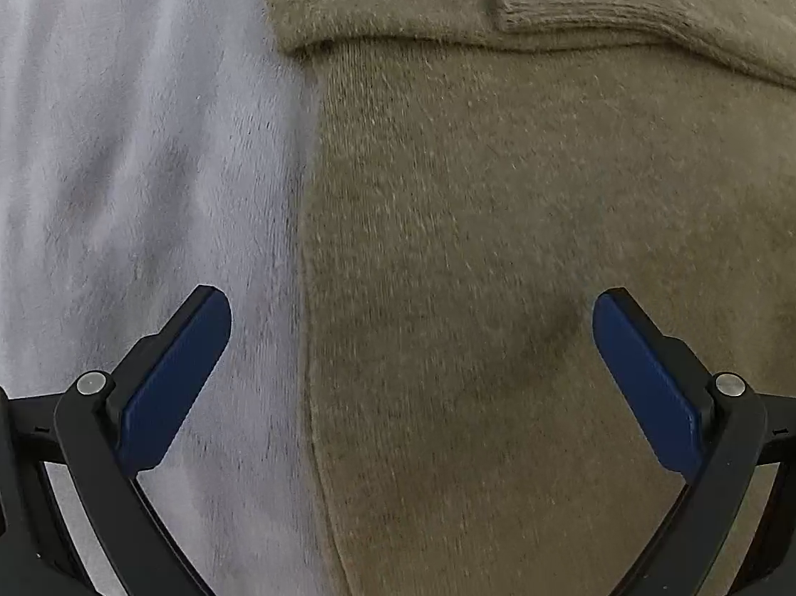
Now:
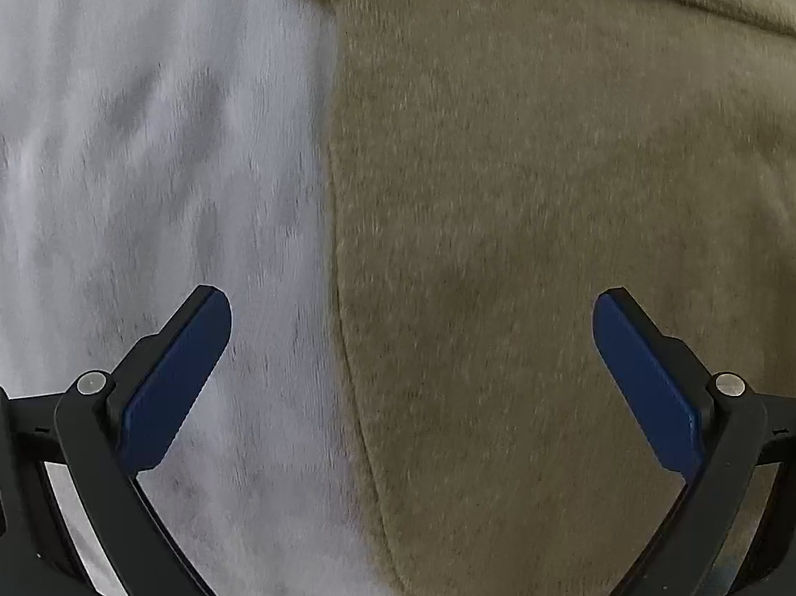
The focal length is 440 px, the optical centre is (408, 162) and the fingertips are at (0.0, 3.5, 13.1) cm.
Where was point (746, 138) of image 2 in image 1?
[787, 232]
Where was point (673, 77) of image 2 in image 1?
[714, 166]
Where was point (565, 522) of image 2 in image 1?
out of view
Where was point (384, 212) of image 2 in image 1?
[364, 333]
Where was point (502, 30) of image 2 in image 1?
[516, 110]
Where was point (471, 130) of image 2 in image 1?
[470, 240]
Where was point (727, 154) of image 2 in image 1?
[764, 252]
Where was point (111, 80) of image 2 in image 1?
[72, 152]
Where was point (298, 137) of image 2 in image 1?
[270, 233]
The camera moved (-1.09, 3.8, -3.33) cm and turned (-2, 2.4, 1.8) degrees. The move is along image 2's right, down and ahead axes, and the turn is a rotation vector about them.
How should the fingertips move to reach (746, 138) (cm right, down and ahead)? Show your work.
Same point in image 1: (787, 232)
Lens distortion: too large to triangulate
Depth ≈ 20.3 cm
Right of the camera ≈ 19.9 cm
Down from the camera ≈ -1.4 cm
From the fingertips = (right, down, depth) − fingertips = (19.9, -1.4, 20.3) − (0.0, 3.5, 13.1) = (19.9, -4.9, 7.2) cm
Between the fingers? no
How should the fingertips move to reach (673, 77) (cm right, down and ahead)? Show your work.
Same point in image 1: (714, 166)
Lens distortion: too large to triangulate
Depth ≈ 20.9 cm
Right of the camera ≈ 14.6 cm
Down from the camera ≈ -4.7 cm
From the fingertips = (right, down, depth) − fingertips = (14.6, -4.7, 20.9) − (0.0, 3.5, 13.1) = (14.6, -8.2, 7.8) cm
Between the fingers? no
